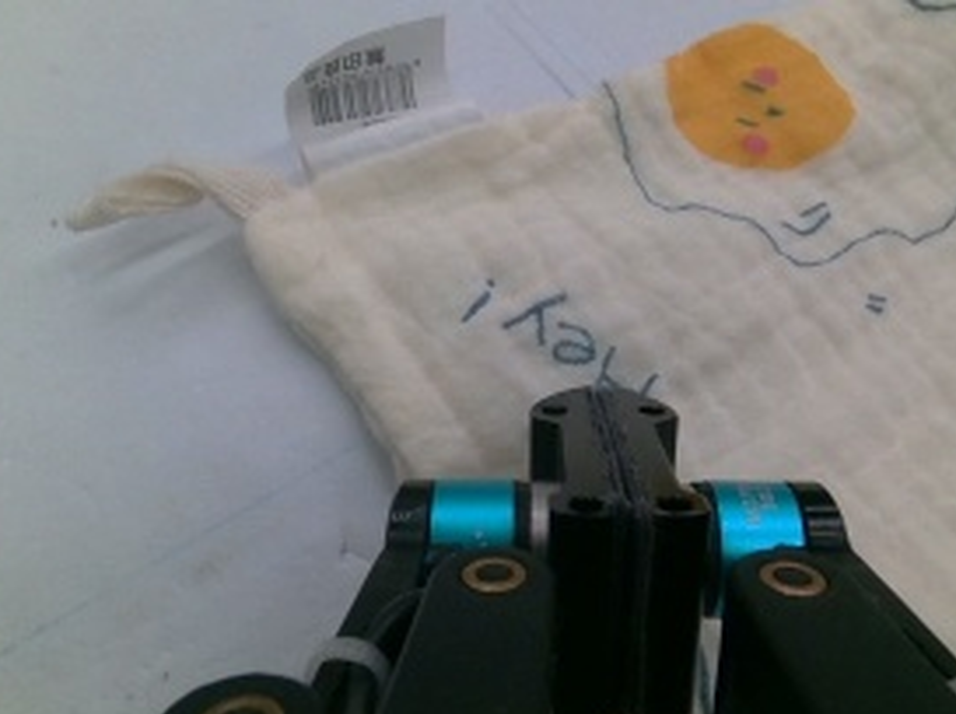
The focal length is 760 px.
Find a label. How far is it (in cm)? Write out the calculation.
Position in the image: (376, 89)
Endpoints: (289, 122), (445, 70)
Span in pixels = √((445 - 289)² + (122 - 70)²) = 164 px
Real span ≈ 2.9 cm
Depth = focal length · real span / span in pixels = 760 · 2.9 / 164 = 13.4 cm
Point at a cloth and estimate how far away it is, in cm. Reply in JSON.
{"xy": [919, 264], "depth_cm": 13.5}
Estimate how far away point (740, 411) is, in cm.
12.1
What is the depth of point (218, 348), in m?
0.121
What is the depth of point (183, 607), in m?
0.105
